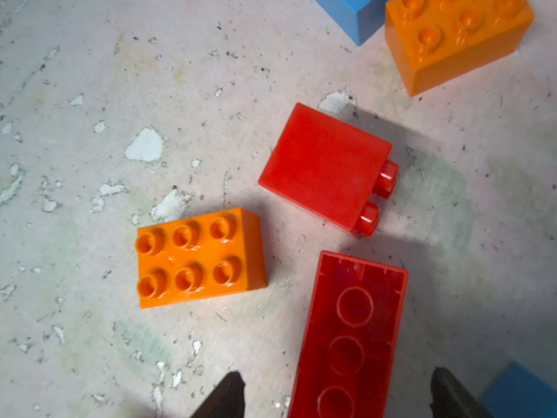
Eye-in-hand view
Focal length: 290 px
Order the square red brick near [324, 170] and the orange six-stud brick near [199, 256] by distance to the camera: which is closest?
(A) the square red brick
(B) the orange six-stud brick
Answer:
A
Distance of the upside-down long red brick near [347, 342] from the lens?
(A) 181 millimeters
(B) 99 millimeters
(C) 329 millimeters
Answer:
B
Straight-line distance, the orange six-stud brick near [199, 256] to the spot at [479, 407]?
(A) 41 millimeters
(B) 106 millimeters
(C) 66 millimeters
Answer:
B
In terms of distance from the camera, does the spot at [479, 407] exceed the spot at [262, 25]?
(A) No
(B) Yes
Answer:
A
The spot at [19, 123] — depth?
(A) 199 millimeters
(B) 284 millimeters
Answer:
A
Can you see whether the spot at [219, 143] or the spot at [467, 147] is farther from the camera?
(A) the spot at [219, 143]
(B) the spot at [467, 147]
Answer:
A
